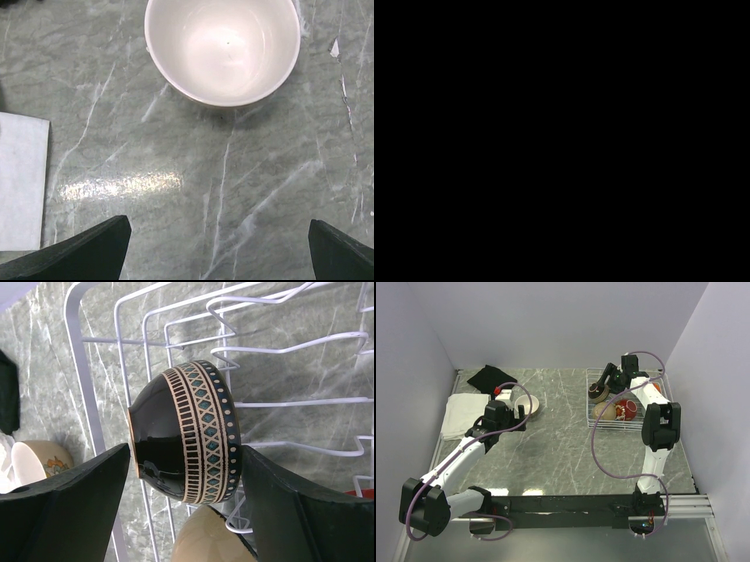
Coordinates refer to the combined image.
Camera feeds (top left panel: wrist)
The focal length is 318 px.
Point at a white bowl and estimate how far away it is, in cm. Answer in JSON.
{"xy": [222, 43], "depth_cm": 28.4}
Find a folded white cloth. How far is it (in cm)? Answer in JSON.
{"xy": [10, 181], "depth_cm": 24.7}
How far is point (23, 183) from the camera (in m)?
0.251
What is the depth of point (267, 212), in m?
0.287
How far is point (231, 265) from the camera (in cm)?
28.0
